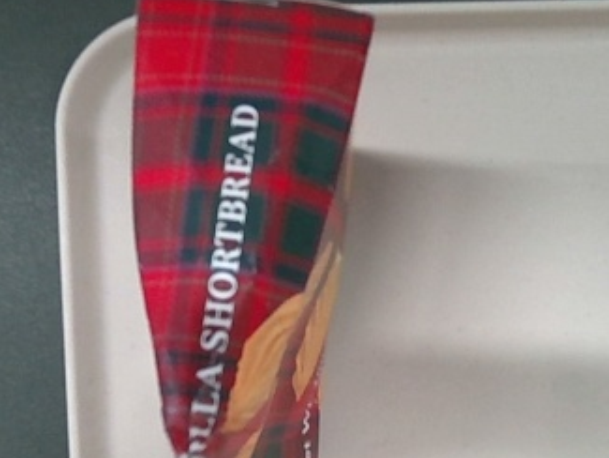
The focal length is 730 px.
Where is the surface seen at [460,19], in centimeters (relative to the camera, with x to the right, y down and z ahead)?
(4.6, -6.2, 22.3)

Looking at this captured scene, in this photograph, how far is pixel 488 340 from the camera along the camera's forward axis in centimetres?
21.9

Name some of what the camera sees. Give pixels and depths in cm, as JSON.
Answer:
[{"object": "box", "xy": [250, 256], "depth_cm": 11.6}]

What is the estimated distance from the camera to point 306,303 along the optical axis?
124 millimetres

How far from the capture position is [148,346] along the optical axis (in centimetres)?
21.5

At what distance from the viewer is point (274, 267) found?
117mm

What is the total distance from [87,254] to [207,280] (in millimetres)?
110

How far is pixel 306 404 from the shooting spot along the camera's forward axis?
0.15m

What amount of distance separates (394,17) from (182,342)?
0.464ft

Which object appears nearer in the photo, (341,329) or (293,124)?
(293,124)

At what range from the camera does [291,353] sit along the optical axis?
0.13 m

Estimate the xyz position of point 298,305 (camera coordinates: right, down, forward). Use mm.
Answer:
(-1, 13, 120)

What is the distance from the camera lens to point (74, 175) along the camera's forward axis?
8.40 inches

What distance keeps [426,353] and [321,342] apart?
72 mm

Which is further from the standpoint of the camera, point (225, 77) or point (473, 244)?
point (473, 244)

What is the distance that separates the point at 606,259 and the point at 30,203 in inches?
6.84

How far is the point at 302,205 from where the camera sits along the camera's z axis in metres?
0.12

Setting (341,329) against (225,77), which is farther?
(341,329)
